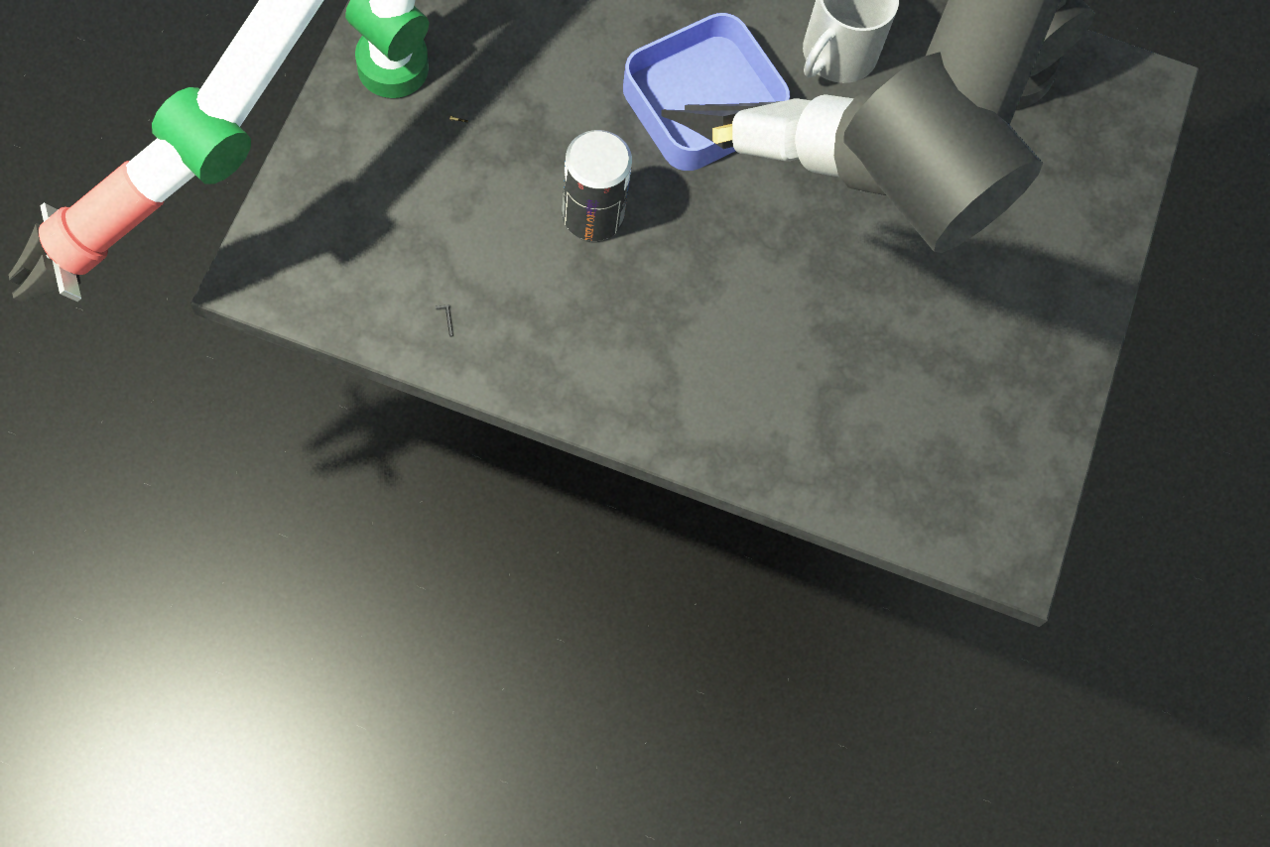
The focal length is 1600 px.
object width the can located at [595, 184] (meters): 0.06
measured depth of the tray located at [698, 75] (meters): 1.77
